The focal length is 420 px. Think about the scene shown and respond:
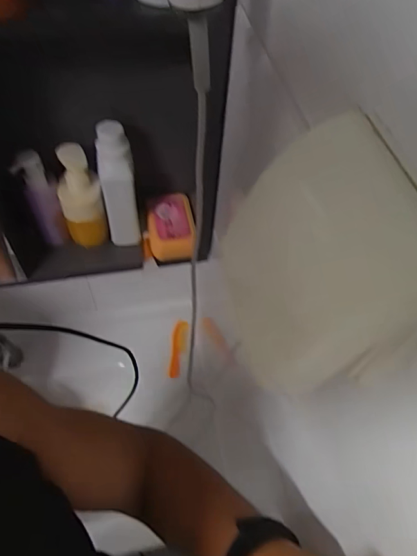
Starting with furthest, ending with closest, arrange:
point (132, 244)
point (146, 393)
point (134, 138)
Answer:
point (146, 393) → point (132, 244) → point (134, 138)

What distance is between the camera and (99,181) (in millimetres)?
549

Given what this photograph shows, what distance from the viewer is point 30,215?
607 mm

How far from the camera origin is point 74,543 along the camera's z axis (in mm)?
510

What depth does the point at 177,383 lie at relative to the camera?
0.908 m

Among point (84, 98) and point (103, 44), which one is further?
point (84, 98)

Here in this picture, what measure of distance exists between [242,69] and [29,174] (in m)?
0.281

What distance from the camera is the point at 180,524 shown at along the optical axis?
1.334ft

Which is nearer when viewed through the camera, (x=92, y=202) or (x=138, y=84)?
(x=138, y=84)

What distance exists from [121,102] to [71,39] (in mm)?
98

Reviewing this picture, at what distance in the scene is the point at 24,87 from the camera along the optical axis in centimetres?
50.4

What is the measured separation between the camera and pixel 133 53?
42.0 centimetres

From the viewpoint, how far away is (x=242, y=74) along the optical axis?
432 millimetres

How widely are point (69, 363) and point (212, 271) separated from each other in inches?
15.99

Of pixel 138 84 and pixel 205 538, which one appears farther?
pixel 138 84

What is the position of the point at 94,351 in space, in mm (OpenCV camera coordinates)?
(-242, 155, 881)

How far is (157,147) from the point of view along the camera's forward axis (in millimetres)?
595

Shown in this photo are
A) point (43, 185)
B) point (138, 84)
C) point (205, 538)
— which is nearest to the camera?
point (205, 538)

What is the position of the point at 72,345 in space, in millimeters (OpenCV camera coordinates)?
(-286, 141, 874)

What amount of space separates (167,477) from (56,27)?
18.36 inches

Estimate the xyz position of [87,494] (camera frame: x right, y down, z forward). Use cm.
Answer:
(-11.2, 20.0, 38.4)

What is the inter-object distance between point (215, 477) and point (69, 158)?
404mm
